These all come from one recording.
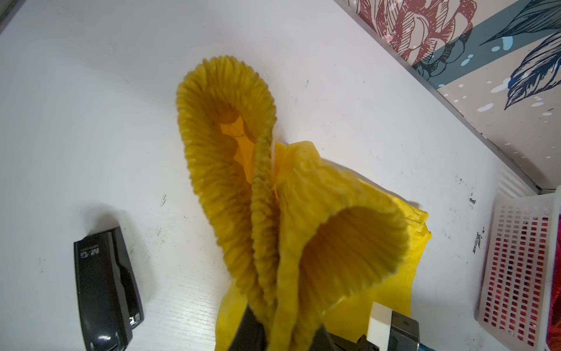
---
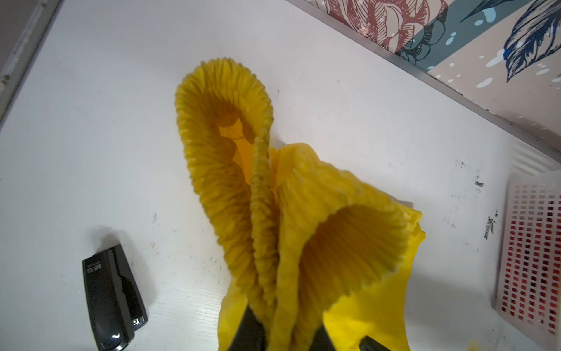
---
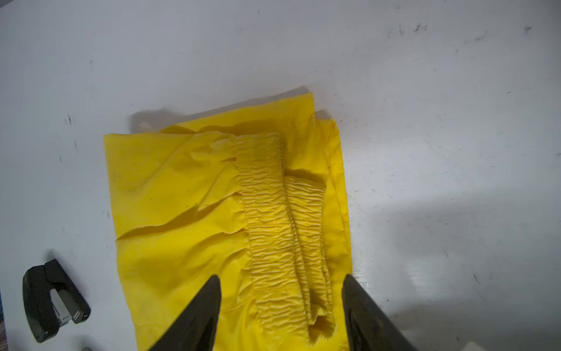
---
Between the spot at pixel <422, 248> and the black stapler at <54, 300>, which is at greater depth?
the black stapler at <54, 300>
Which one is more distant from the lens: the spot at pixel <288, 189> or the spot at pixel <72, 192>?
the spot at pixel <72, 192>
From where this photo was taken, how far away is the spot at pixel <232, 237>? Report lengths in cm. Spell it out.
nineteen centimetres
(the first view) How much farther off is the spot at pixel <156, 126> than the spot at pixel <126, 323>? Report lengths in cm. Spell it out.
five centimetres
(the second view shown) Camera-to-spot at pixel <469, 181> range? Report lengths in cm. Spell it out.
forty-two centimetres
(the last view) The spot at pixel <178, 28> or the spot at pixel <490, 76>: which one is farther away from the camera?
the spot at pixel <178, 28>
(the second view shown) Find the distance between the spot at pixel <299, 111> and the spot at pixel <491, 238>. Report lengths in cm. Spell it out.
fifty centimetres
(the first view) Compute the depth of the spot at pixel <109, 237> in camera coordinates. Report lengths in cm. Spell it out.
nineteen centimetres
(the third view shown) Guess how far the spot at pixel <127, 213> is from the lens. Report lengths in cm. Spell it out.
twenty-two centimetres
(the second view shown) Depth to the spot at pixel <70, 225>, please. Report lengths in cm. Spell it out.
twenty-four centimetres
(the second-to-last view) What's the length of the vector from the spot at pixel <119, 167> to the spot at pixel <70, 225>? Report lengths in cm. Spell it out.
eight centimetres
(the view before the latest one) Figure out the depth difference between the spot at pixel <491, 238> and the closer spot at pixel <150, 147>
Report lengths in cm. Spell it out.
sixteen centimetres
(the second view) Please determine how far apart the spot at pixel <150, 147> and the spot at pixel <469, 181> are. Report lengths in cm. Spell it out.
sixty-one centimetres
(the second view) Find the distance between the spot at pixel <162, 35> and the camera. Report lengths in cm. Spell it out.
twenty-eight centimetres
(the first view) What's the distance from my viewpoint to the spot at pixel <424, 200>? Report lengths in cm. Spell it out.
forty centimetres
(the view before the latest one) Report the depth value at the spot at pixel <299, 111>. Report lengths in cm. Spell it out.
thirty-three centimetres
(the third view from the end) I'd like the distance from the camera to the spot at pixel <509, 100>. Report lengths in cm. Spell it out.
forty-two centimetres
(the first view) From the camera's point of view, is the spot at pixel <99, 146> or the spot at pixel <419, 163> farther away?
the spot at pixel <419, 163>
